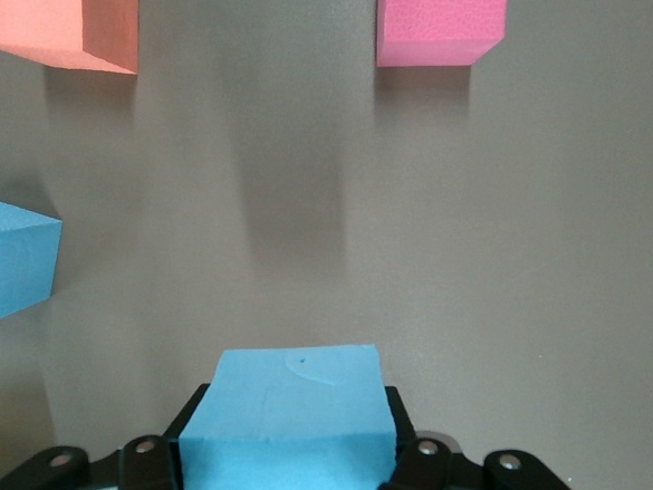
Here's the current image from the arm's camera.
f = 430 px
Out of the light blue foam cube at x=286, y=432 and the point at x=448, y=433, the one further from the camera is the point at x=448, y=433.
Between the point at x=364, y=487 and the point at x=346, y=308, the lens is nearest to the point at x=364, y=487.
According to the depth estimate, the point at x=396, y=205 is 29.1 centimeters from the camera.
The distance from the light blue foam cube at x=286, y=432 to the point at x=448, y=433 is 24.1 centimeters.
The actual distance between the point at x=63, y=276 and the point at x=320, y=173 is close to 20.4 centimeters.
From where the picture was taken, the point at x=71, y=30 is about 22.6 centimeters away.
